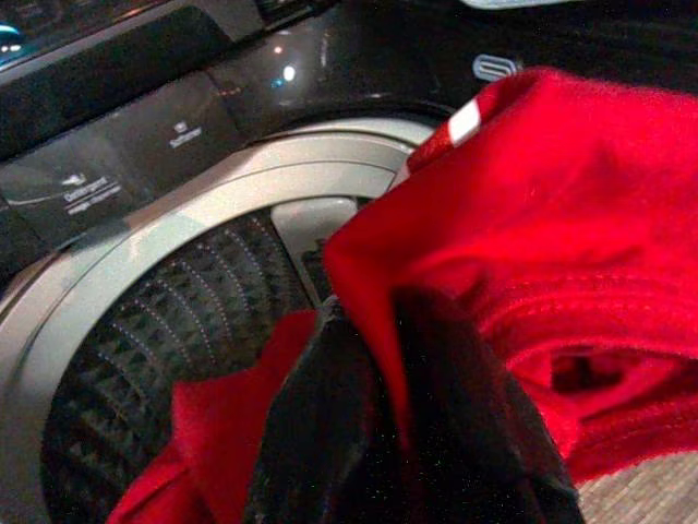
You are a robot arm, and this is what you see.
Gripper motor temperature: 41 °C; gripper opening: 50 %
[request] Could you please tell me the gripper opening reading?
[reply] The gripper opening reading is 50 %.
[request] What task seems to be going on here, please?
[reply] A red garment seems to be being loaded into or taken out of a washing machine.
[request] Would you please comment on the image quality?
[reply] The image is somewhat blurry and grainy, with deep shadows in places.
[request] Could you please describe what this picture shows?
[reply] A dark two-fingered gripper holds a piece of red fabric with a small white tag over the open drum of a top-loading washing machine.
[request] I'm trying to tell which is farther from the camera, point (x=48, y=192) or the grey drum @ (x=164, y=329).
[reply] grey drum @ (x=164, y=329)
